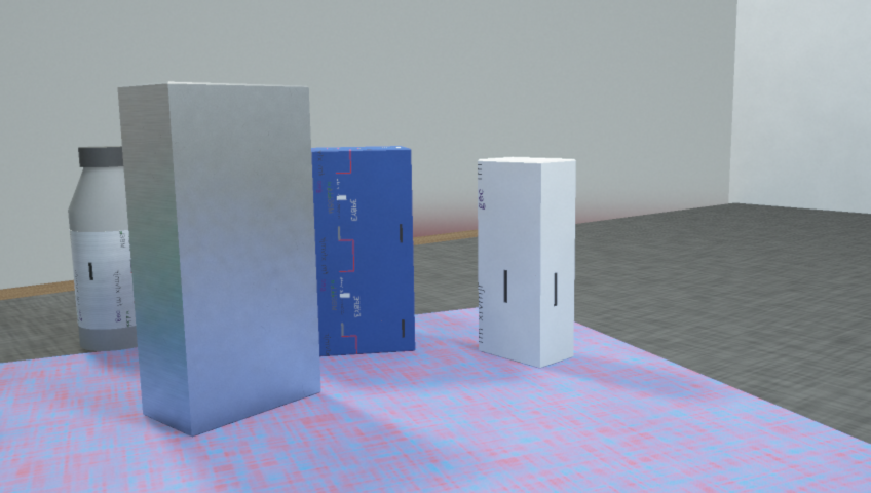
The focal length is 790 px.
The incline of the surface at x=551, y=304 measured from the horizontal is 90°.
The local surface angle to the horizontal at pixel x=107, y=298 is 90°.
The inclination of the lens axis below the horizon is 9°.
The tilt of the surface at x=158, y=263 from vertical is 0°.
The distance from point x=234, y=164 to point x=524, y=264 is 0.182 meters.
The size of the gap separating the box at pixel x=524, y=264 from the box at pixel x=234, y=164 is 0.118 meters.
